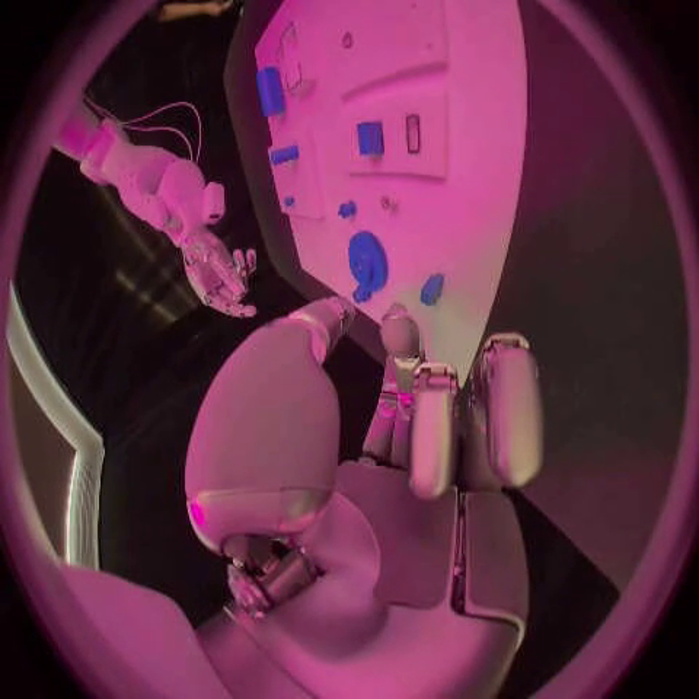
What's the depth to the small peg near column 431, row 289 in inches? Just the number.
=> 6.1
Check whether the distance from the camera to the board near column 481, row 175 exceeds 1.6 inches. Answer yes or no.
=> Yes.
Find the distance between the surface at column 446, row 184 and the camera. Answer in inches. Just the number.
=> 4.6
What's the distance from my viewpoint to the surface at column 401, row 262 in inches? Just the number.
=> 7.7
